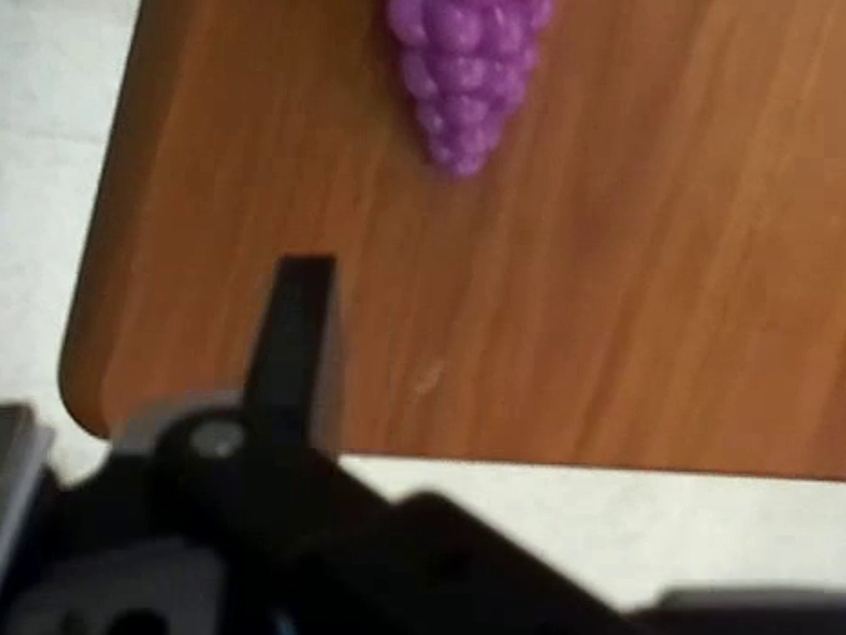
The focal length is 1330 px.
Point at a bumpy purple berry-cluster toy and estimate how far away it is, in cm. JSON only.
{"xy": [474, 8], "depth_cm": 31.0}
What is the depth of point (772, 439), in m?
0.440
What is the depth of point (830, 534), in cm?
164.9
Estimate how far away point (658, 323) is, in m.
0.407
